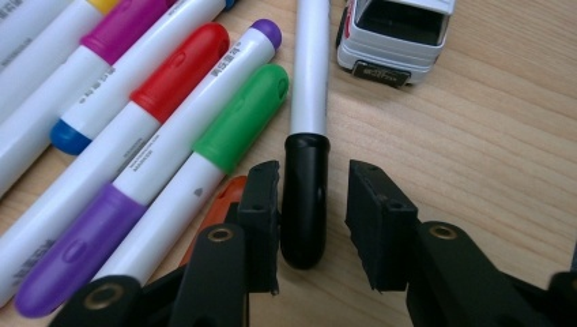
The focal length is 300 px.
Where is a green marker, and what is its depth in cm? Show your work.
Pixel: (225, 136)
Opposite edges: (182, 166), (214, 190)
Apparent size = √((214 - 182)² + (190 - 166)²) = 40 px
Actual size ≈ 1.4 cm
Distance = focal length · actual size / apparent size = 300 · 1.4 / 40 = 10.5 cm
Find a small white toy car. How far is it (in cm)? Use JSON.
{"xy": [398, 34], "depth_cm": 10.8}
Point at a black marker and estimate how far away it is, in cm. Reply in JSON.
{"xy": [306, 136], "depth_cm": 9.2}
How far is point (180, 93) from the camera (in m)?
0.116
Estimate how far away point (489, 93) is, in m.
0.133
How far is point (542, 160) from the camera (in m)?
0.125
